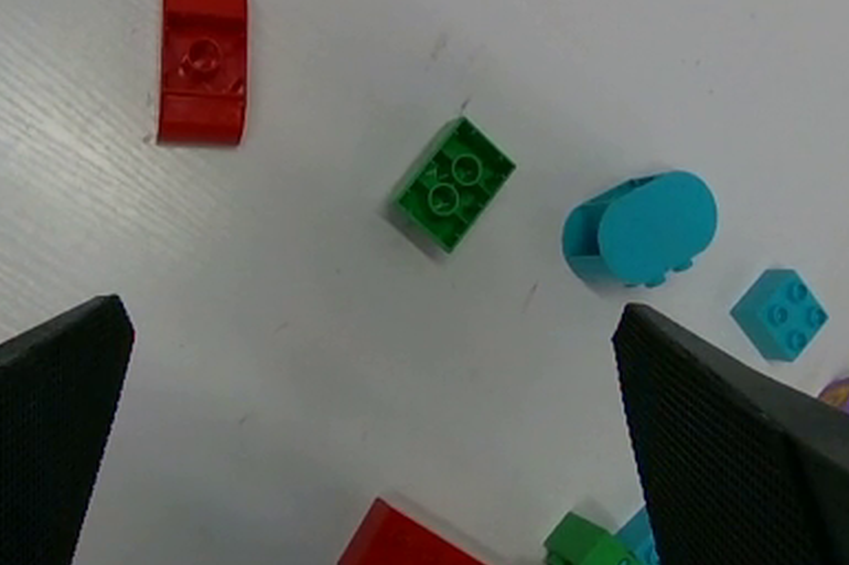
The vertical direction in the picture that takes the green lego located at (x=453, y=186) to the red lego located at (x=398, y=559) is down.
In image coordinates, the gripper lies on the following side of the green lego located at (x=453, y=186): left.
